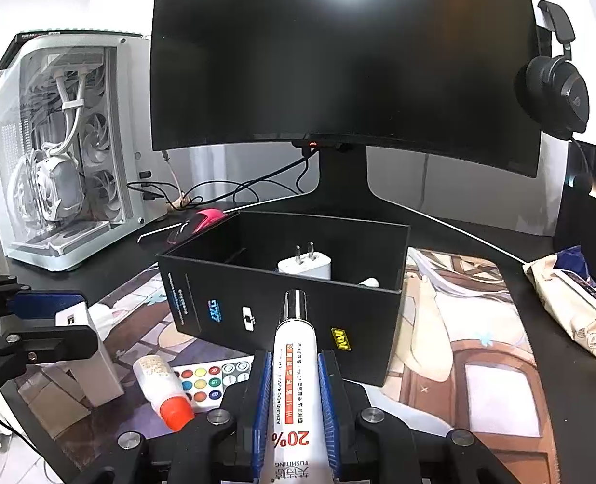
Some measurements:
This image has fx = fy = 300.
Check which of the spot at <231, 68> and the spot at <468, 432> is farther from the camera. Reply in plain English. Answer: The spot at <231, 68> is further away.
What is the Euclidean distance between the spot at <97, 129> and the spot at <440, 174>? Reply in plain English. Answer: Estimated: 64.9 cm.
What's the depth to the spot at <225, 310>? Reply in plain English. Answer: The depth is 19.4 cm.
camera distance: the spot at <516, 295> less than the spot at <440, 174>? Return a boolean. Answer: true
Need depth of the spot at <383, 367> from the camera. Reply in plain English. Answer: Roughly 16.2 cm from the viewpoint.
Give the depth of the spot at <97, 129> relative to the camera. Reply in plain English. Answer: It's about 44.0 cm away.
